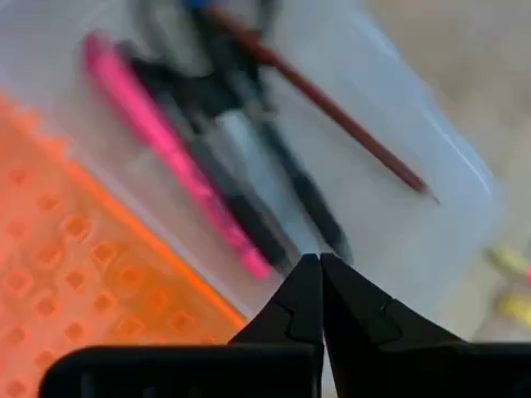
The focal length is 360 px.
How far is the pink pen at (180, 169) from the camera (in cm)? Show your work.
Physical size ~ 14.4 cm
Opposite edges: (85, 37), (257, 277)
Size in pixels = sqrt((257 - 85)**2 + (277 - 37)**2) = 295 px
Distance = focal length * physical size / size in pixels = 360 * 14.4 / 295 = 17.6 cm
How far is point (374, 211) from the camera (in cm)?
21.0
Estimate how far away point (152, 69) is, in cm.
17.1
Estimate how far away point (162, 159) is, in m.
0.181
